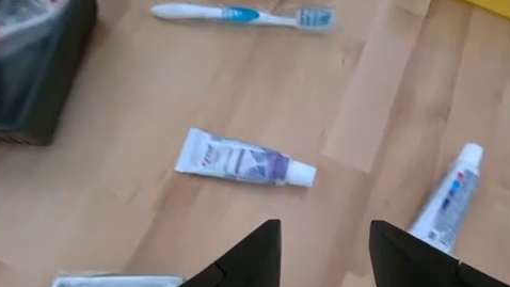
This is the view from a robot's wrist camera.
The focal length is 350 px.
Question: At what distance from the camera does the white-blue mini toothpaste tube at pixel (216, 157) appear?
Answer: It's about 24.9 cm away.

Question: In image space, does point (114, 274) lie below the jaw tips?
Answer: Yes.

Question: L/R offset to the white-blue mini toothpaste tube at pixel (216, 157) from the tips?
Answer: Should be 6.8 cm left.

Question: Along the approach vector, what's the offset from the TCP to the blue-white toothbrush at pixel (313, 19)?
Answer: About 23.8 cm.

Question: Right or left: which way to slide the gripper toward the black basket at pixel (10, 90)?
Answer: Going by the photo, left.

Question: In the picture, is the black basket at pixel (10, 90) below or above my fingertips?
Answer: The black basket at pixel (10, 90) appears above the fingertips in the picture.

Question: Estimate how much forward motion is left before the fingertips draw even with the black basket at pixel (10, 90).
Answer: Approximately 16.4 cm.

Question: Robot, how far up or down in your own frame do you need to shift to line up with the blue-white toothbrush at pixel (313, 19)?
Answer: The blue-white toothbrush at pixel (313, 19) is 8.3 cm up.

